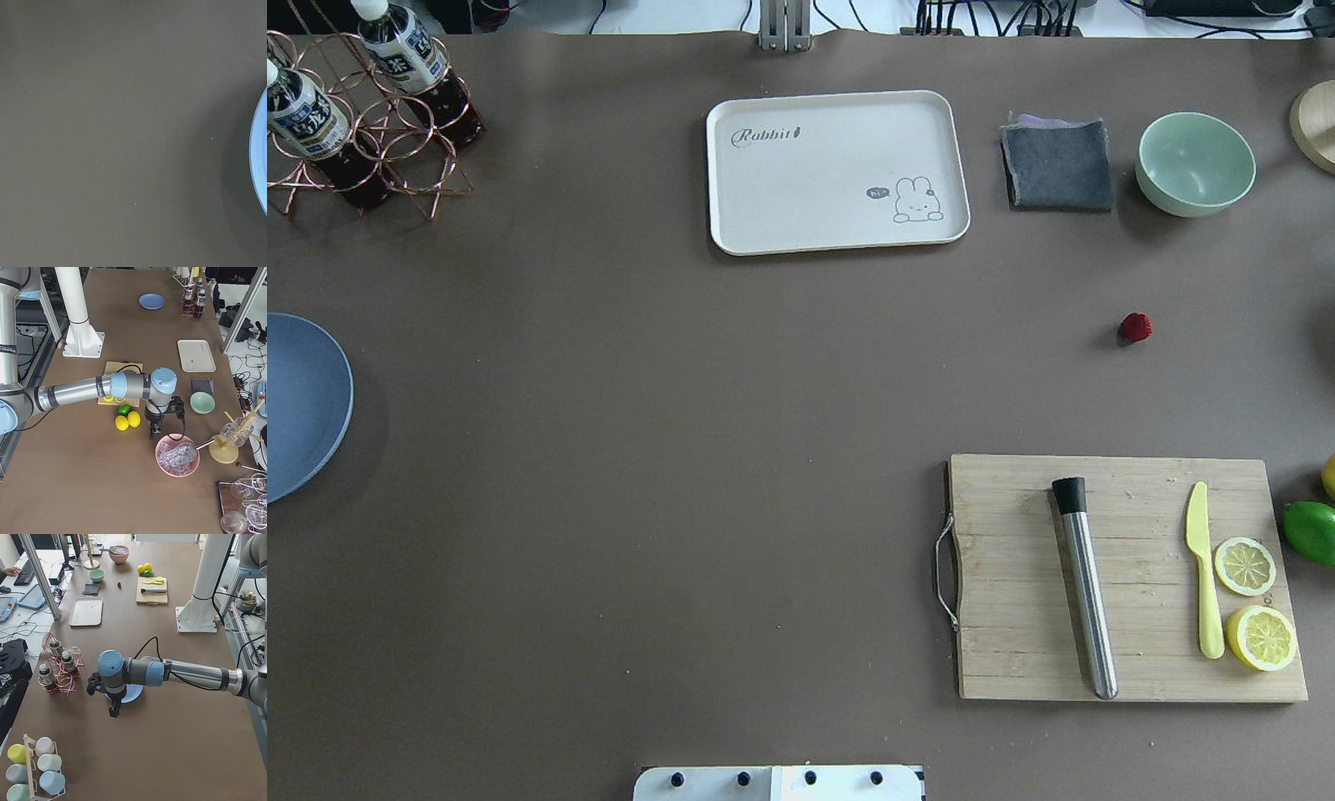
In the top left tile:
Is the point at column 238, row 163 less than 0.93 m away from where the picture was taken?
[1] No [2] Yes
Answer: 2
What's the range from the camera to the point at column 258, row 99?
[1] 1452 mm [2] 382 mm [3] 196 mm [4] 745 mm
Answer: 2
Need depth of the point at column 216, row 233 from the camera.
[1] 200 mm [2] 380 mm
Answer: 2
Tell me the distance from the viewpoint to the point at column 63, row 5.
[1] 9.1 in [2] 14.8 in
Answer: 2
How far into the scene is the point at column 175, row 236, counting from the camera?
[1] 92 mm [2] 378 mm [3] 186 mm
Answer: 2
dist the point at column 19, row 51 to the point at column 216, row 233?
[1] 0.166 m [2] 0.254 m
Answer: 2
